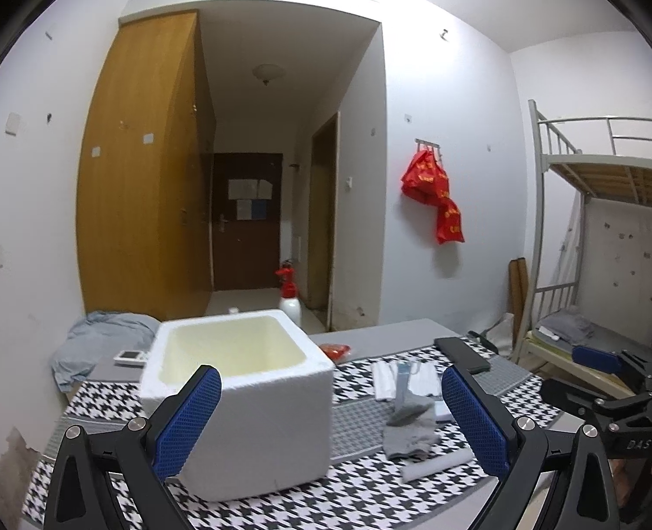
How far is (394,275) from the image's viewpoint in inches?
62.35

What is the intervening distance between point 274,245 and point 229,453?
387.4cm

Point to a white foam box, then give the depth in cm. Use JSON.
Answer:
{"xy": [242, 399], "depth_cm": 18.7}

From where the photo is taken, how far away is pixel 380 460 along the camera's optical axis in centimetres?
26.8

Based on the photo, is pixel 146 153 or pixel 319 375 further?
pixel 146 153

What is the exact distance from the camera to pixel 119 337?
38.62 inches

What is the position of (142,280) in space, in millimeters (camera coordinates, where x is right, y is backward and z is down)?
(-1014, -1230, 64)

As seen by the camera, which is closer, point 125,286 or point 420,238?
point 125,286

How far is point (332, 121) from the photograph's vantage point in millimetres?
2242

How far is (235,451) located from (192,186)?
245.9cm

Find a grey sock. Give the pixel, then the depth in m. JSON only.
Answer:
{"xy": [409, 434], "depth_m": 0.309}

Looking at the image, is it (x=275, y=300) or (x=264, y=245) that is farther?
(x=264, y=245)

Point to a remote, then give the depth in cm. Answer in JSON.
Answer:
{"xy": [131, 356], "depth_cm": 44.8}

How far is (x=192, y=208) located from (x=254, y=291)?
1831 mm

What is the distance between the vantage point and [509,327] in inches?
72.65

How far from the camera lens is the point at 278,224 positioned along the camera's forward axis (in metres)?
3.933

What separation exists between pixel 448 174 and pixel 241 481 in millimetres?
1877

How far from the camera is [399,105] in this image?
1.418 m

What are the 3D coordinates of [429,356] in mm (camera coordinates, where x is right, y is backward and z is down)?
(234, -548, 203)

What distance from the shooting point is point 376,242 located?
162.7 cm
